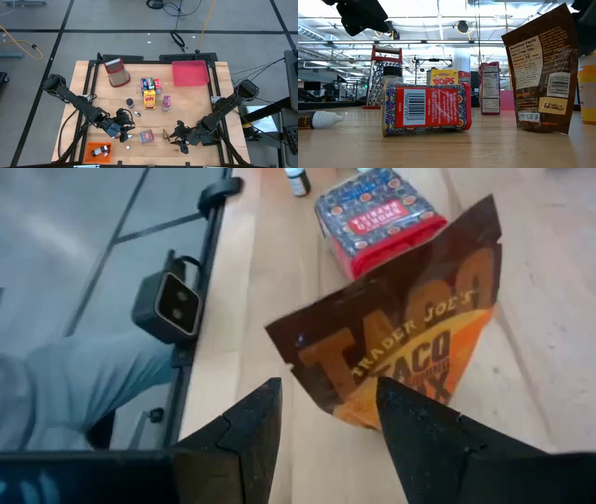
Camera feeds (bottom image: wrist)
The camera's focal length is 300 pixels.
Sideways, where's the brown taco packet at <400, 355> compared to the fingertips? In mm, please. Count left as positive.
-27
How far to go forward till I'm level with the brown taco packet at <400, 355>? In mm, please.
7
